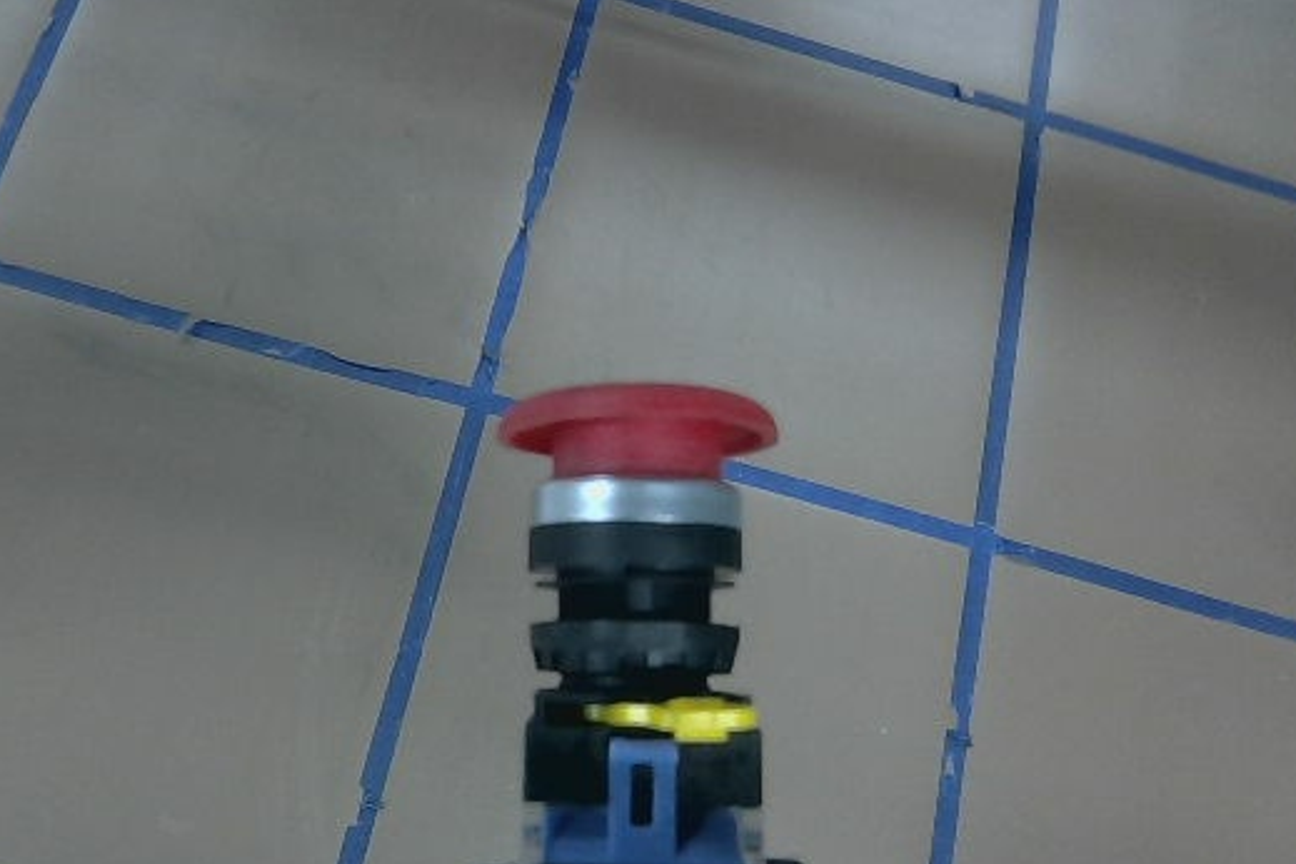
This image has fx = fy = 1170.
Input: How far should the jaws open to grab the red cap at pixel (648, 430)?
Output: 1.2cm
